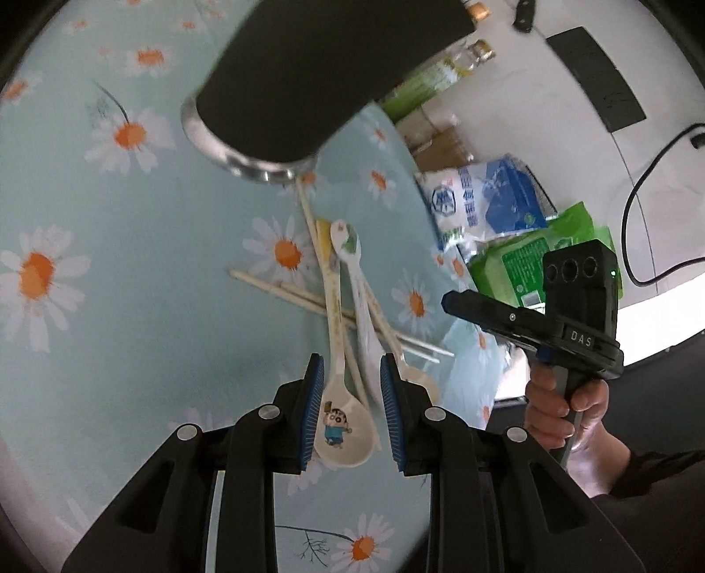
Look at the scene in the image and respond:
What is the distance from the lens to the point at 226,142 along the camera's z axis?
5.32 inches

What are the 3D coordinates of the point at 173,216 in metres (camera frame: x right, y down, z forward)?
(-0.094, -0.041, 0.116)

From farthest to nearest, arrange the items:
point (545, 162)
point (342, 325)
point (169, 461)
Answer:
point (545, 162) → point (342, 325) → point (169, 461)

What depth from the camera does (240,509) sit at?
40 mm

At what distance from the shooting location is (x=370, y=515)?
0.460ft

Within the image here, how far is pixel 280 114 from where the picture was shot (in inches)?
4.80

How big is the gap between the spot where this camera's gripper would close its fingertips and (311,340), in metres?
0.04

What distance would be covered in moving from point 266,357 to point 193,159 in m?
0.13

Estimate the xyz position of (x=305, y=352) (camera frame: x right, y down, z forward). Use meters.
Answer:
(-0.028, 0.033, 0.151)

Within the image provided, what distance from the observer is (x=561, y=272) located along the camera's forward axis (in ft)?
0.68

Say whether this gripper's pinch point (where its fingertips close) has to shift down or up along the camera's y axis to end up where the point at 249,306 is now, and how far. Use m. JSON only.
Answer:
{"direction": "up", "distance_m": 0.029}

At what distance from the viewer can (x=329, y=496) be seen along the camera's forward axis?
0.419 feet

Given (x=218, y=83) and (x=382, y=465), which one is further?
(x=382, y=465)

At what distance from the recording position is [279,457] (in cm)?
6.0

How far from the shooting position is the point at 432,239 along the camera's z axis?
31.1 centimetres

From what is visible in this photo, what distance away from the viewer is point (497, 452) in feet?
0.21

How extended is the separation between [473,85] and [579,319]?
364 mm

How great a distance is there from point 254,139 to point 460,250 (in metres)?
0.31

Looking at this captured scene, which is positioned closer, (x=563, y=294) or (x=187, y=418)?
(x=187, y=418)

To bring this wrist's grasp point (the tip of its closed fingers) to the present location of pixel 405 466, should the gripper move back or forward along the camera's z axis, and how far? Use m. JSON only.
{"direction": "back", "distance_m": 0.067}

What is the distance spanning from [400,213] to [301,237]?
0.14 meters

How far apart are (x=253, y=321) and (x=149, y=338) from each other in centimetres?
5.6

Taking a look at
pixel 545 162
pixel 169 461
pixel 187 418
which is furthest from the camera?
pixel 545 162

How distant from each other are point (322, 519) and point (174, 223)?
0.602 ft

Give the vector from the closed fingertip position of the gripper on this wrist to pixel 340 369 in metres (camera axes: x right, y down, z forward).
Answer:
(-0.007, 0.007, 0.018)

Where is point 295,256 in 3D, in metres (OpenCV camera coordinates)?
(-0.037, -0.024, 0.166)

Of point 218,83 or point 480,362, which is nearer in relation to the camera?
point 218,83
